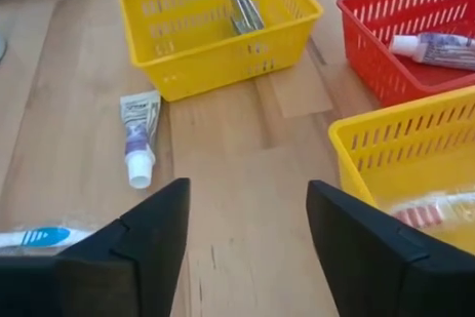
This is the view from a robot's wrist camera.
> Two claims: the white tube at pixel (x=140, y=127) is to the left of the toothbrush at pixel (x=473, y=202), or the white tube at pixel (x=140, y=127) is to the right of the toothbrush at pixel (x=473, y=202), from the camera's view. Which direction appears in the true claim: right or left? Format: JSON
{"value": "left"}
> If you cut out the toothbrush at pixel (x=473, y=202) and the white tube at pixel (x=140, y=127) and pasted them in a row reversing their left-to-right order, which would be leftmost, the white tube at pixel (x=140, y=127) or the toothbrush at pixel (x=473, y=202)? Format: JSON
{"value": "the toothbrush"}
